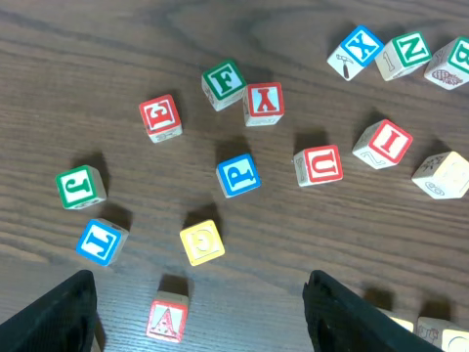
As viewed by the camera, the gripper fingers sit, relative to the blue-framed cube at pixel x=237, y=172, on the left.
Out of the yellow cube at pixel x=200, y=238 and the red-framed cube at pixel x=159, y=112, the one positioned farther from the gripper's fingertips is the red-framed cube.
the on-screen vertical direction for getting the blue-framed cube at pixel x=237, y=172 to the red-framed cube at pixel x=159, y=112 is up
